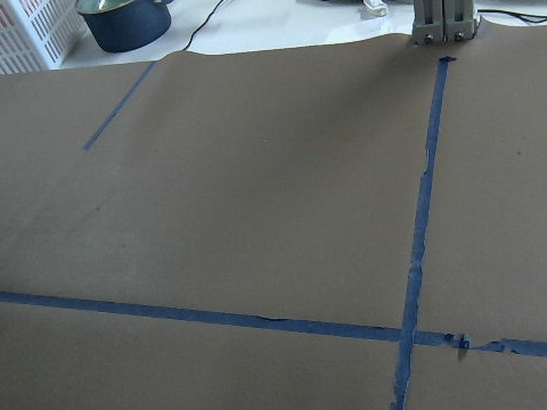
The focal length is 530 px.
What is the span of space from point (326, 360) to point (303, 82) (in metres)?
0.360

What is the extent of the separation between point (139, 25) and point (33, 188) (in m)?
0.545

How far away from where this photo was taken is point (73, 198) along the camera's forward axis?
570 mm

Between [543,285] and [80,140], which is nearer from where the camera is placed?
[543,285]

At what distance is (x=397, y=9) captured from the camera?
35.28 inches

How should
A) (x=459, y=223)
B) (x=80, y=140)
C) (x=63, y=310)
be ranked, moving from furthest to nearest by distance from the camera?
1. (x=80, y=140)
2. (x=63, y=310)
3. (x=459, y=223)

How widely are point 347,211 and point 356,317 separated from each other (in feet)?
0.353

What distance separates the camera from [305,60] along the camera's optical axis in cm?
64.6

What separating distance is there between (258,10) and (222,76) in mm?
435

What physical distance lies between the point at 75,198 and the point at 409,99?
36.3 centimetres

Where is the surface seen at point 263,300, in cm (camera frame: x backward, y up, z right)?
(-40.2, -7.3, -0.7)

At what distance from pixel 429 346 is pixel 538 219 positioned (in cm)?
13.6

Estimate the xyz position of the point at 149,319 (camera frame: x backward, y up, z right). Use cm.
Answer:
(-42.0, -9.1, -9.7)

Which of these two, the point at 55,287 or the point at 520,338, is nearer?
the point at 520,338

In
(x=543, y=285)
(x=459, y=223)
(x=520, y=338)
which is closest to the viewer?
(x=520, y=338)

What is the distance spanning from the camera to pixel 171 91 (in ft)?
2.241

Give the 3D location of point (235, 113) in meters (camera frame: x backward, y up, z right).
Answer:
(-0.604, 0.104, -0.043)

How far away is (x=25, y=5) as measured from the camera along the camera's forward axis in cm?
98.7

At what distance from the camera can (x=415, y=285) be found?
37.3cm

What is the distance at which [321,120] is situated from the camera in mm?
550

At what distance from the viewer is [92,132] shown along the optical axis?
0.662 metres

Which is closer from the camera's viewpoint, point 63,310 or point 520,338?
point 520,338

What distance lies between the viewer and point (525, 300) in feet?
1.118
